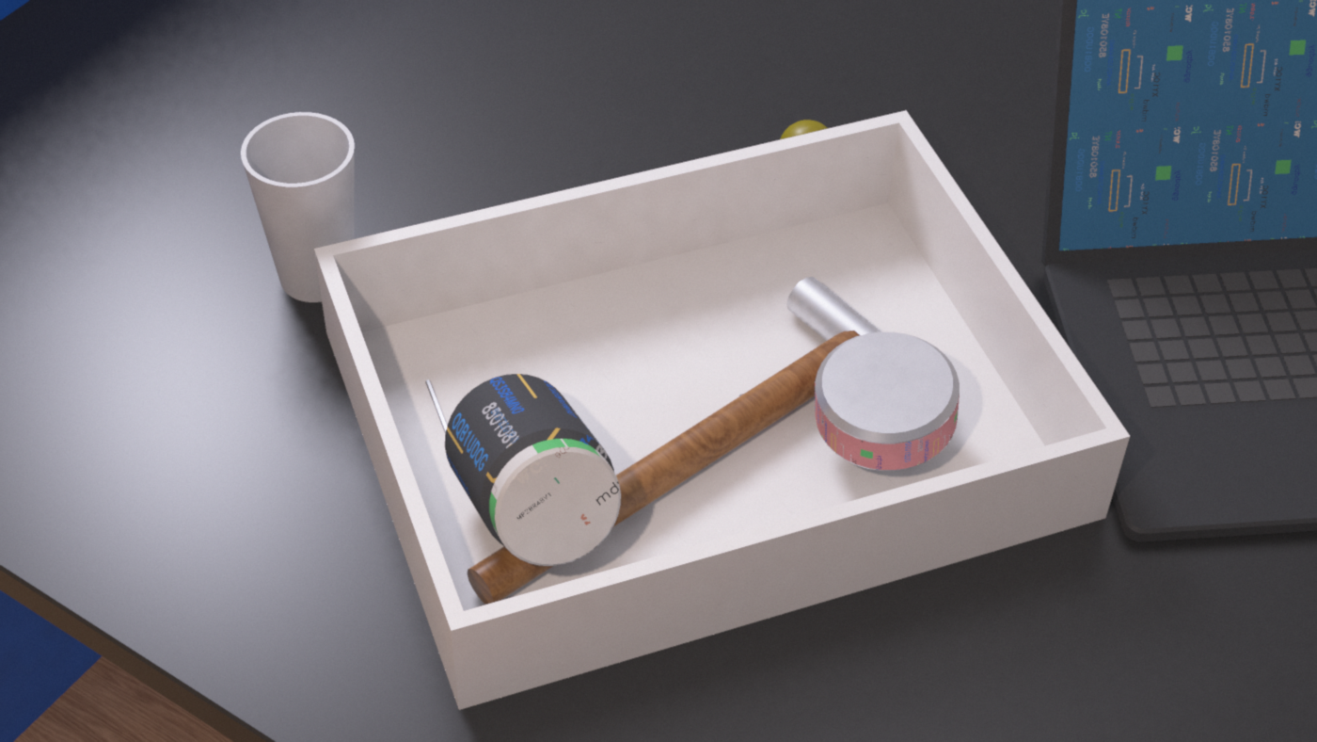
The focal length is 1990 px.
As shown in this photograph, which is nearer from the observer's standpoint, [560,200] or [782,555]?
[782,555]

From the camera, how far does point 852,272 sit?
1317 millimetres

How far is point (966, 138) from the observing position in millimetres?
1414

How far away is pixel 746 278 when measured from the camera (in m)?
1.311

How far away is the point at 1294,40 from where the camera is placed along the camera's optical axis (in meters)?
1.262

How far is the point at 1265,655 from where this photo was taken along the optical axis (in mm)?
1121

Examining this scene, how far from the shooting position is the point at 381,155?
1390mm

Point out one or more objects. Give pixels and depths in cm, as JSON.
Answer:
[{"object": "jar", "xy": [532, 470], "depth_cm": 106.9}, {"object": "can", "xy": [886, 400], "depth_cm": 116.4}]

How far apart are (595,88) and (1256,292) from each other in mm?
485

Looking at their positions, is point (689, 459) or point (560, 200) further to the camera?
point (560, 200)

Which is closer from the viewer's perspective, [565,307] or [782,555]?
[782,555]

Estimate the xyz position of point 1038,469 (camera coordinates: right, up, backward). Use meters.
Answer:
(0.214, -0.055, -1.120)

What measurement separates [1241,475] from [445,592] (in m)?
0.488

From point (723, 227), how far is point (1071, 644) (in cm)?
37.1

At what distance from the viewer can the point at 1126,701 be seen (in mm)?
1099

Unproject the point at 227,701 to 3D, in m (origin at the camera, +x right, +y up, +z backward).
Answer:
(-0.236, -0.181, -1.087)

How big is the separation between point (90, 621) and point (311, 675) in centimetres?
13.3

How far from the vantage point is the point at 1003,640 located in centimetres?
112.4
